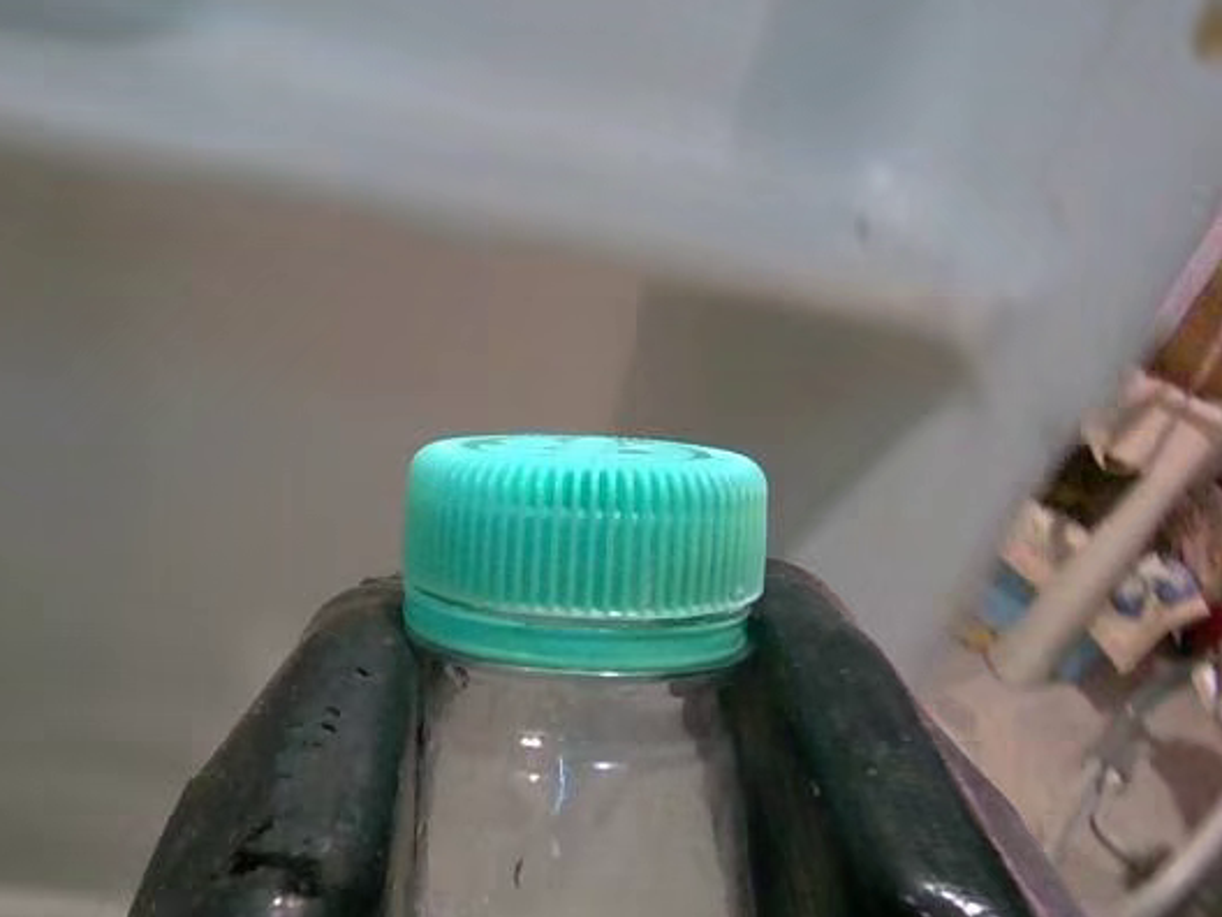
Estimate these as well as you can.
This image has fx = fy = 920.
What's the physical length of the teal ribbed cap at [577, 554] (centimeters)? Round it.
~3 centimetres.
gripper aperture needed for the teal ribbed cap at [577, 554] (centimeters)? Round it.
~2 centimetres.
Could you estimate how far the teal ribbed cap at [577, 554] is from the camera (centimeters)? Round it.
~7 centimetres.
